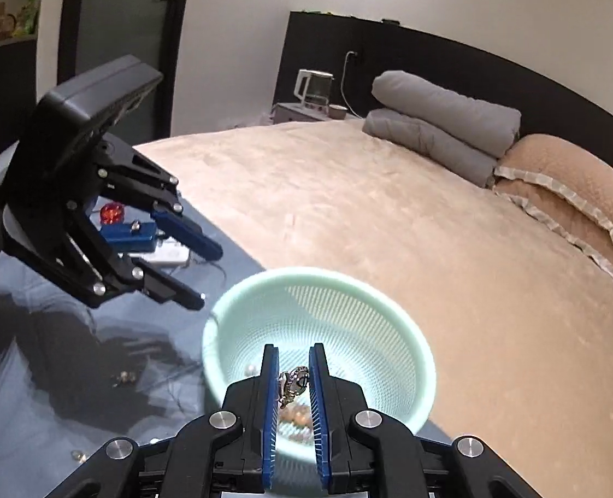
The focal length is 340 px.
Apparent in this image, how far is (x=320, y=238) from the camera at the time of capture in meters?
0.55

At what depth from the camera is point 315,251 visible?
0.51m

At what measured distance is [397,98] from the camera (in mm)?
1258

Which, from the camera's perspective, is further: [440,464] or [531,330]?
[531,330]

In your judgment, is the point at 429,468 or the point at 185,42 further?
the point at 185,42

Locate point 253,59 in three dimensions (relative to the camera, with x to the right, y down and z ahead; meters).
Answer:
(-0.326, -1.236, 1.928)

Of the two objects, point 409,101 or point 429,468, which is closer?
point 429,468

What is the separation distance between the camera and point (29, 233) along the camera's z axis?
0.14 metres

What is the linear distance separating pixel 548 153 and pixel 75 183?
4.615ft

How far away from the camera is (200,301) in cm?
20.9

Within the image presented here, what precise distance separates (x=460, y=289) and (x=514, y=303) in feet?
0.43

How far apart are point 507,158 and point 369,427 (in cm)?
133.9

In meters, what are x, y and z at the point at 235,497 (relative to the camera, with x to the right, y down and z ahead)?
(-0.055, 0.199, 0.212)

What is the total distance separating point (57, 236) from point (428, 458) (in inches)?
7.83

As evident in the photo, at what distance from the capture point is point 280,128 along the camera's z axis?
1119 millimetres

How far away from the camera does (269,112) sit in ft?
7.44

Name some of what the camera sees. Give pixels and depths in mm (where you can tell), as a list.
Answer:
- small sparkly ornament [292, 382]
- phone [170, 255]: 428 mm

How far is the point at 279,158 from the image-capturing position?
0.85 metres
